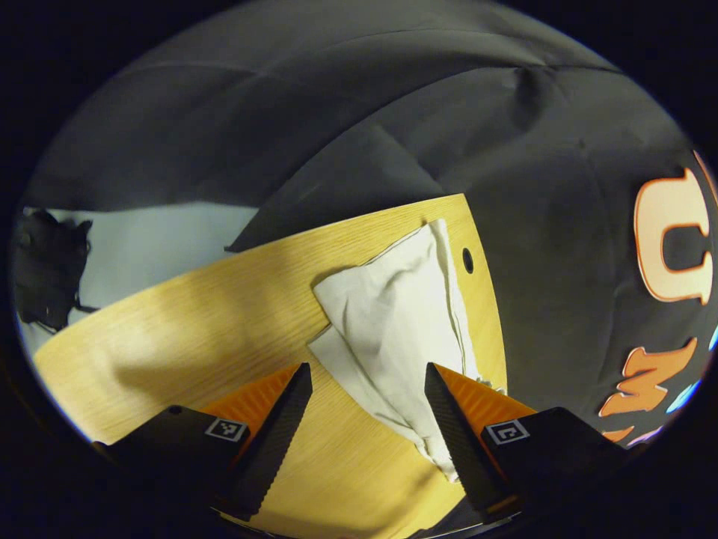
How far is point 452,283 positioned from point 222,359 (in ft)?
1.060

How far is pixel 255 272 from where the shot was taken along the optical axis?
7.02 inches

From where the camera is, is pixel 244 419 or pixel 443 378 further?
pixel 443 378

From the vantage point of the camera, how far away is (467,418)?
7.7 centimetres

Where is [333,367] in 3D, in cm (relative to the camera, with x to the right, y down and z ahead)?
(-2.4, 10.2, 20.2)

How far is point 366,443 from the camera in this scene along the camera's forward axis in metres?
0.208

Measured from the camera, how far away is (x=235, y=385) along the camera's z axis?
0.144m

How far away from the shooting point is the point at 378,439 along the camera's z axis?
8.68 inches

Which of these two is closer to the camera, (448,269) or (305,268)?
(305,268)

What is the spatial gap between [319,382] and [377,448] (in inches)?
5.79

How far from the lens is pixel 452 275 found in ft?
1.146

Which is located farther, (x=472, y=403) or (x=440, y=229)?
(x=440, y=229)

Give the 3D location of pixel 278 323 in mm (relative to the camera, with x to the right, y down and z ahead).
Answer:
(-66, 49, 184)

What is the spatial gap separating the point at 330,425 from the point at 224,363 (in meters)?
0.128

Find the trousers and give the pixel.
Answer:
[393, 322]

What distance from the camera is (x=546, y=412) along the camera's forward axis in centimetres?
5.7

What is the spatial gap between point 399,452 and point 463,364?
0.657 feet

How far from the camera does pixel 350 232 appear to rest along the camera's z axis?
0.846 ft
